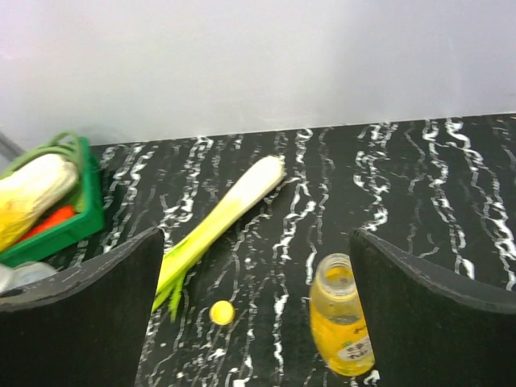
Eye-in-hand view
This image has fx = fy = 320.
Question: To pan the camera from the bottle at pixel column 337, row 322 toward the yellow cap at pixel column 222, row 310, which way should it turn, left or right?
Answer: left

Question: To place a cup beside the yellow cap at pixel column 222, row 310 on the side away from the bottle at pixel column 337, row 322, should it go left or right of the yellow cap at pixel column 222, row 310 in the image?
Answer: left

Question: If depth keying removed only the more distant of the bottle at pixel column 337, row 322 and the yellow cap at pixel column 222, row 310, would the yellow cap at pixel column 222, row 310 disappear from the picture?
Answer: yes

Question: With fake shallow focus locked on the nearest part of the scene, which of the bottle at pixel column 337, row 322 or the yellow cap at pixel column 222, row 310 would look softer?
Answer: the yellow cap

